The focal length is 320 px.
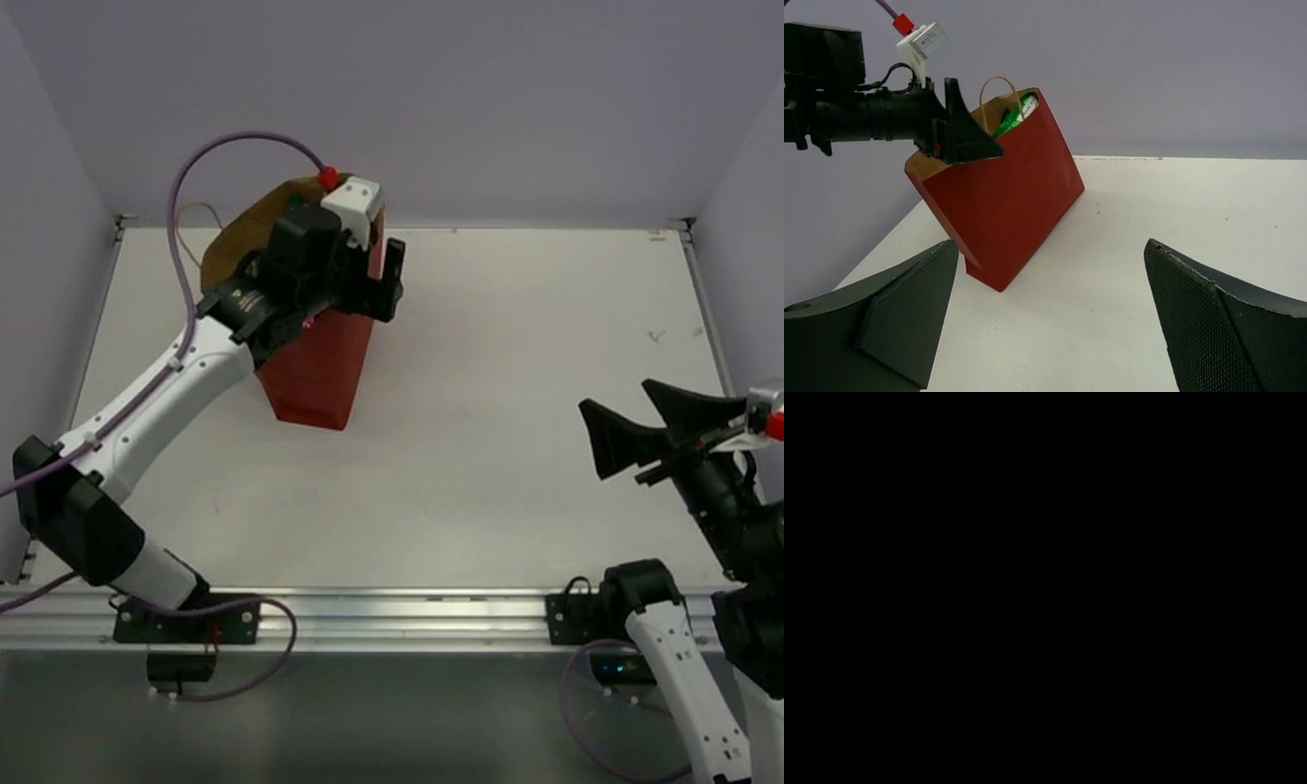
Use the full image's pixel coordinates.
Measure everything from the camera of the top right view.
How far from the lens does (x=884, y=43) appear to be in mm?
841

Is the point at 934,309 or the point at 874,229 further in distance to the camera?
the point at 874,229

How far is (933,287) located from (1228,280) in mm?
100

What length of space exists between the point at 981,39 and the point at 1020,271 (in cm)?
59.6

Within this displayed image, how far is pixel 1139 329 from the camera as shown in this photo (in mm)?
481

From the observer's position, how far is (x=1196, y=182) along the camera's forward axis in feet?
2.196

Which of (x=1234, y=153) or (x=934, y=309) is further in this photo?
(x=1234, y=153)

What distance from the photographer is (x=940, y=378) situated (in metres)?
0.517

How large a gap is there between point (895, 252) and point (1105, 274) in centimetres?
54.6

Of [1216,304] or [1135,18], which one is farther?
[1135,18]

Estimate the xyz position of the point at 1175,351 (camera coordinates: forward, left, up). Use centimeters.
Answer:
(11.2, -4.4, -5.3)

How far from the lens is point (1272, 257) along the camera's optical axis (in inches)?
19.70

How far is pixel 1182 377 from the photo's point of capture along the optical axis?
0.348 ft

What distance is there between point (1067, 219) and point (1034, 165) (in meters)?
0.166

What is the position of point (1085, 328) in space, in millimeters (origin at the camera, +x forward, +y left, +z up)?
(507, -52, -202)

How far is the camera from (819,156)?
0.754 metres

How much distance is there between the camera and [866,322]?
0.253 feet
